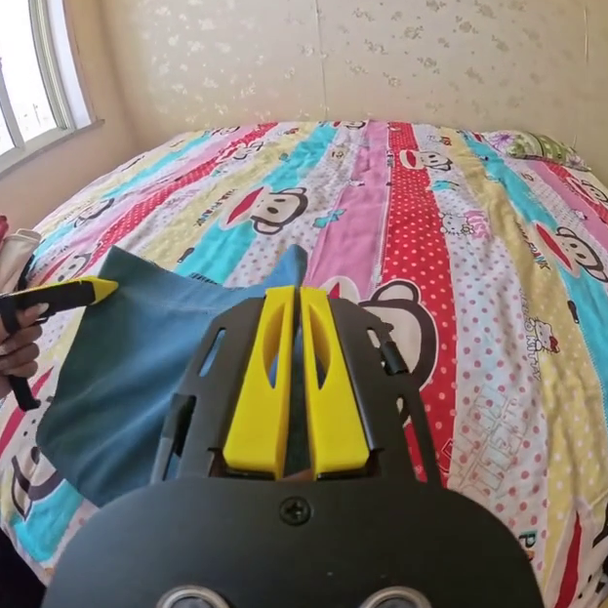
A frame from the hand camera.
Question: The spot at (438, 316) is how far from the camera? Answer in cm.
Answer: 29.4

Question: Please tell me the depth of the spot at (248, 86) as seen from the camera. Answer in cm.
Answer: 105.2

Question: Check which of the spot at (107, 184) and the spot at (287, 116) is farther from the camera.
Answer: spot at (287, 116)

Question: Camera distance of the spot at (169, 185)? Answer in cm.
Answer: 68.5

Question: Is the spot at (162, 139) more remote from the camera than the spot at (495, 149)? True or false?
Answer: true

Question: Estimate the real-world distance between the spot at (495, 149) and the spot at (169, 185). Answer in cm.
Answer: 112.4

